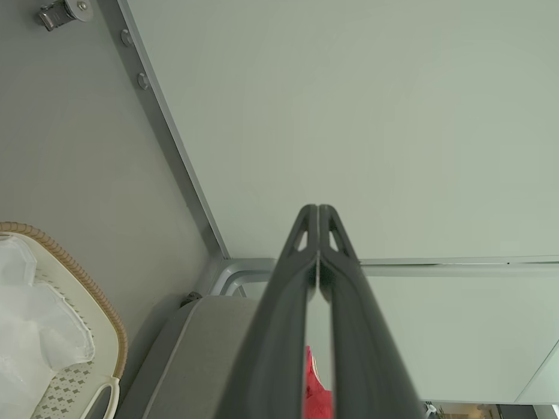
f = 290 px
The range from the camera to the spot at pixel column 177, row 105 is 66 centimetres.
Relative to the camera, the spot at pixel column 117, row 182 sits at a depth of 64 centimetres.
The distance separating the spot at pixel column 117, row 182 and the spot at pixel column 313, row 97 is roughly 45 centimetres.
